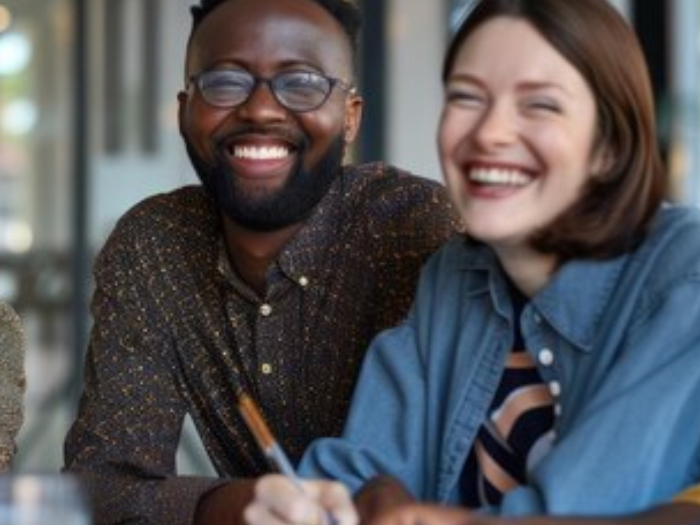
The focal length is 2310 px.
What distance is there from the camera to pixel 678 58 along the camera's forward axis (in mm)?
7637

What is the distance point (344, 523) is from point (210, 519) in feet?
1.62

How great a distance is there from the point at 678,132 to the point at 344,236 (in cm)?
489

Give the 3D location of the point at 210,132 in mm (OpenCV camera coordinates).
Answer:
(-170, -159, 2822)

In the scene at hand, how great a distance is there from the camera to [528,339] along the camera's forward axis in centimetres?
228

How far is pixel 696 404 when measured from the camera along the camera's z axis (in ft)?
6.97

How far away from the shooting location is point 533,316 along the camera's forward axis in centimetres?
227

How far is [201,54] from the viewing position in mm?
2871

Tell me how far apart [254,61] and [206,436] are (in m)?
0.50

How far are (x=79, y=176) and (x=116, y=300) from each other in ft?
13.6

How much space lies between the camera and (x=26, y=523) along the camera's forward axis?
1.43 metres

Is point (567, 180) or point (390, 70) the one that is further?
point (390, 70)

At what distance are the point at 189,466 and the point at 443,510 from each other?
4.61 metres

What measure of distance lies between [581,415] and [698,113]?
558 centimetres

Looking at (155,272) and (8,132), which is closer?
(155,272)

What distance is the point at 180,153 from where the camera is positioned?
22.7ft

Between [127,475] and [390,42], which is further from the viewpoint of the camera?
[390,42]

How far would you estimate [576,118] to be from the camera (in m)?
2.20

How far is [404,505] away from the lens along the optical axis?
1891 millimetres

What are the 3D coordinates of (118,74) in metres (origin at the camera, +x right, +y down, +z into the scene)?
(-0.70, -0.57, 6.98)

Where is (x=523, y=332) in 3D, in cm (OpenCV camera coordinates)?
(17, 7, 229)

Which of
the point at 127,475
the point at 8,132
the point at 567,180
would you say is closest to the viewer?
the point at 567,180

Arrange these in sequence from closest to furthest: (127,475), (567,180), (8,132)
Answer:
(567,180)
(127,475)
(8,132)
